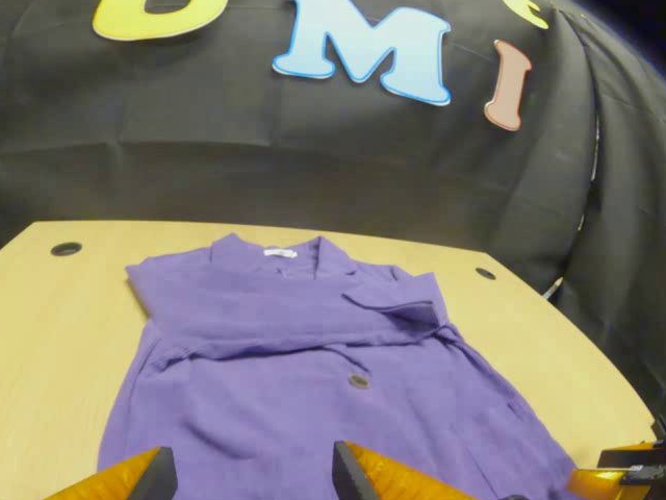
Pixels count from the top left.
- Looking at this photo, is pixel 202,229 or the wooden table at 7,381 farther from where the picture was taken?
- Pixel 202,229 is more distant.
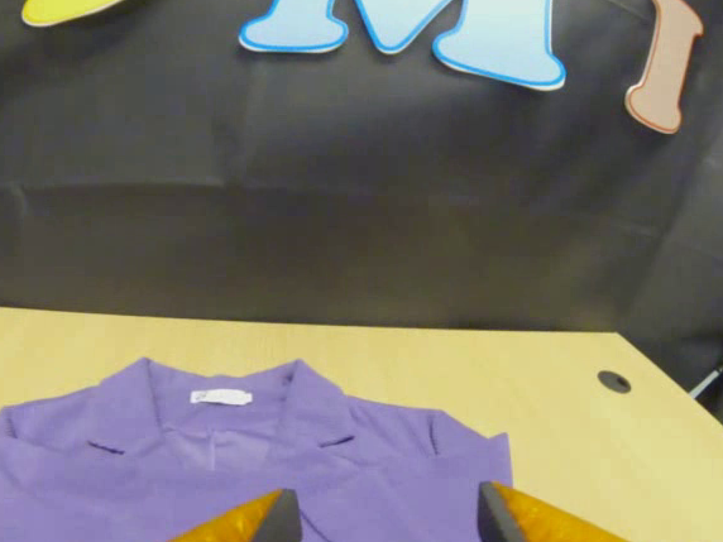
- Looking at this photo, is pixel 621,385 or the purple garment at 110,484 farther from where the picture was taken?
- Pixel 621,385 is more distant.
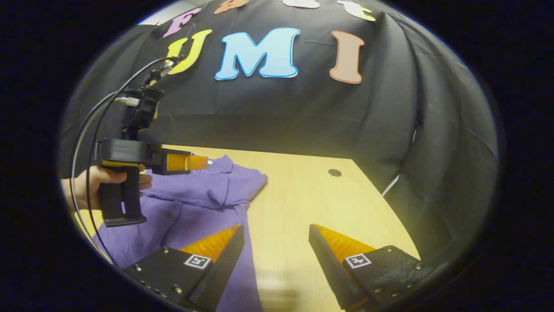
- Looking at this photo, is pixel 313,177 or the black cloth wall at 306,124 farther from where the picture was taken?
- The black cloth wall at 306,124 is more distant.
